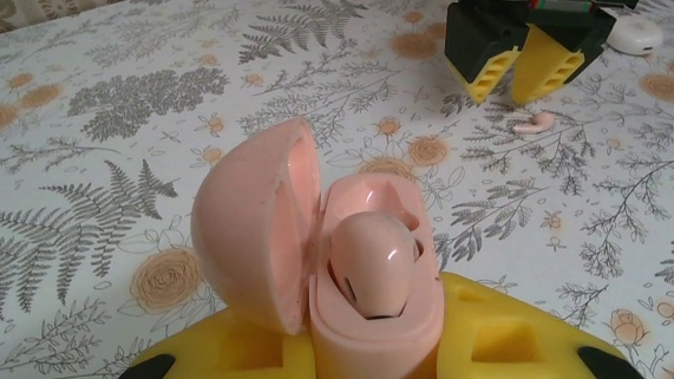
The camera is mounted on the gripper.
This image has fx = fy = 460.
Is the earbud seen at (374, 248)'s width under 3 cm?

Yes.

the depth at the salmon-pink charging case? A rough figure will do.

6 cm.

